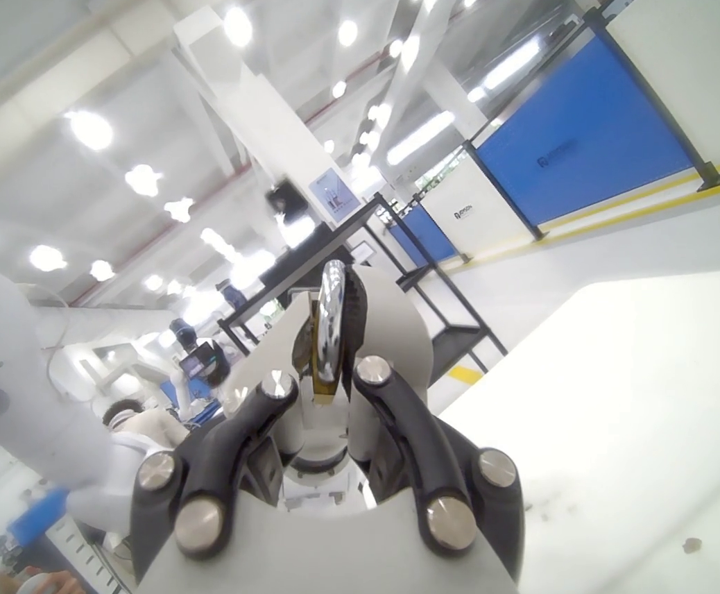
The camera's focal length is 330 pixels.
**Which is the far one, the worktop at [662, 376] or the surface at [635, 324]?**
surface at [635, 324]

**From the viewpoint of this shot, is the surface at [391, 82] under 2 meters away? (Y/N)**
N

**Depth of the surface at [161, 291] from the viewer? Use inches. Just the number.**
224.7

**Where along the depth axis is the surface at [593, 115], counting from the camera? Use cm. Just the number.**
214.5

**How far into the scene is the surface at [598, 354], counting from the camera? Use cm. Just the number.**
48.5

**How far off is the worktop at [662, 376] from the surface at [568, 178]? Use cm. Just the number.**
277.7

